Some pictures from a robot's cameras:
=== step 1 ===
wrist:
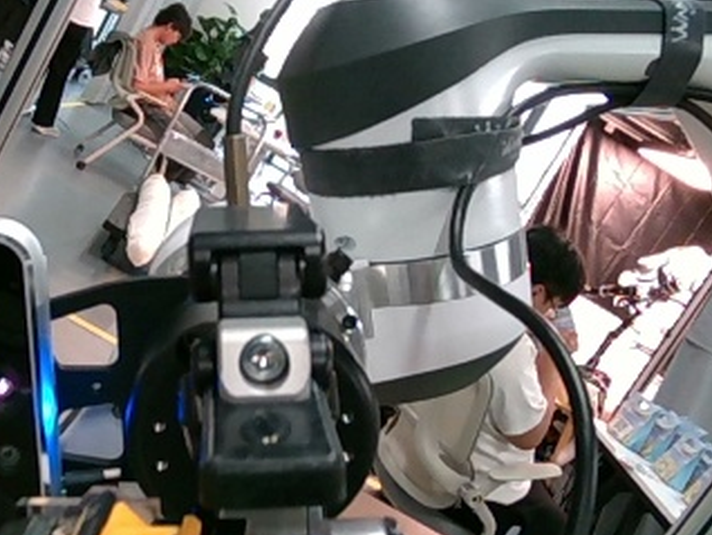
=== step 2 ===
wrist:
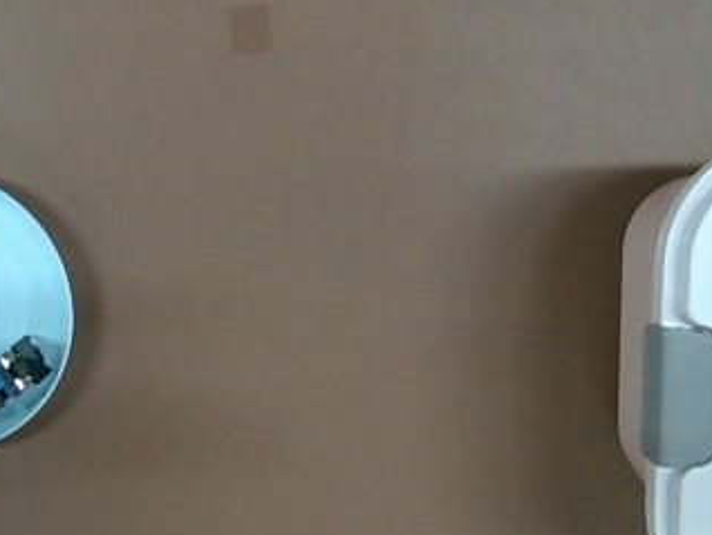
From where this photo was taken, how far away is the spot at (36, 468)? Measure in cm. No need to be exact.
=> 56cm
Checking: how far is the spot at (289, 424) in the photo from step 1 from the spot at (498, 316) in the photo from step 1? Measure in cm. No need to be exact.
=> 32cm
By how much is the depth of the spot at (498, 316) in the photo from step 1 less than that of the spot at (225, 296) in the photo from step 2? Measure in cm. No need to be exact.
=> 11cm
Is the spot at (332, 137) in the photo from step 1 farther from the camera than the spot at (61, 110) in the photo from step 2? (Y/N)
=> N
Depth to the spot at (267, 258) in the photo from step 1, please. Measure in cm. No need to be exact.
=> 17cm
